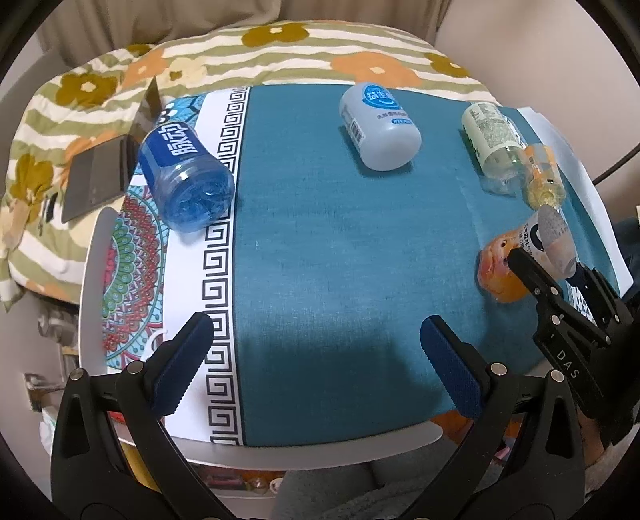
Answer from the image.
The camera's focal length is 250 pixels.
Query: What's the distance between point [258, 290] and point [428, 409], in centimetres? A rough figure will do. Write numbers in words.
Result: seventeen centimetres
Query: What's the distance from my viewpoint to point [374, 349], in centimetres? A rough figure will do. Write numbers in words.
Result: seventeen centimetres
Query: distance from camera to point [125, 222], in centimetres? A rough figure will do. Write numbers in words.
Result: twenty centimetres
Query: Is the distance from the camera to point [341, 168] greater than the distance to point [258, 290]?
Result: yep
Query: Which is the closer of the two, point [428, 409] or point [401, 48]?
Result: point [428, 409]
